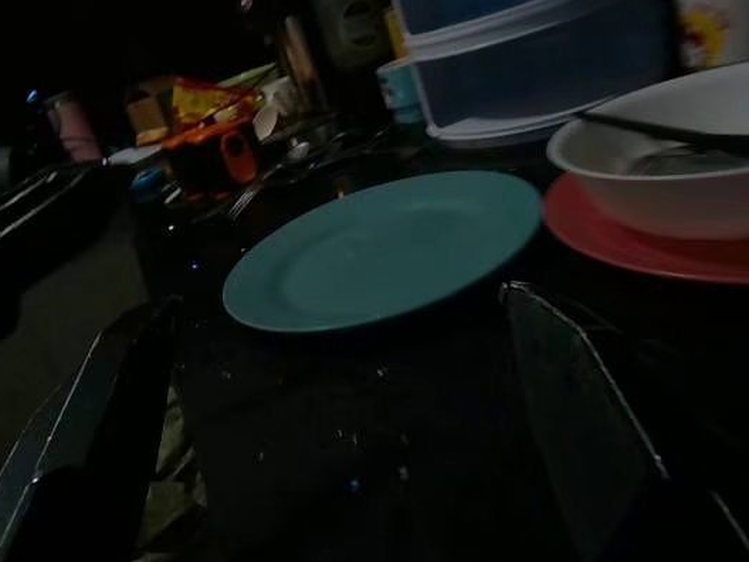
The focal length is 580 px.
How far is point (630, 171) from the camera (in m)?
0.326
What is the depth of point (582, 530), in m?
0.077
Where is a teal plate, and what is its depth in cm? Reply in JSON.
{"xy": [390, 247], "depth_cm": 39.9}
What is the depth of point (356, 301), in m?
0.341
